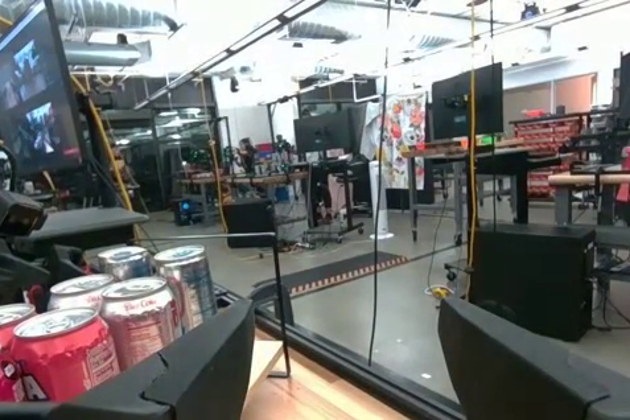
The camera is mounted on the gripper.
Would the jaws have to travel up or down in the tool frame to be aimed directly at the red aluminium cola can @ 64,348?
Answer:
down
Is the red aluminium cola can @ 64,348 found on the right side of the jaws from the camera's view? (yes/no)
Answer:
no
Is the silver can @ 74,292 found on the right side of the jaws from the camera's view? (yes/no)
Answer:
no
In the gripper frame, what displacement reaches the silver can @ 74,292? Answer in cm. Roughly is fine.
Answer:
22 to the left, 12 down and 24 forward
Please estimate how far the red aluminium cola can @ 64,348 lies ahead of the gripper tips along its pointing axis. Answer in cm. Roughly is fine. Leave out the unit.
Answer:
15
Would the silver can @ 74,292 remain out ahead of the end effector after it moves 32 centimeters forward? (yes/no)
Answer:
no
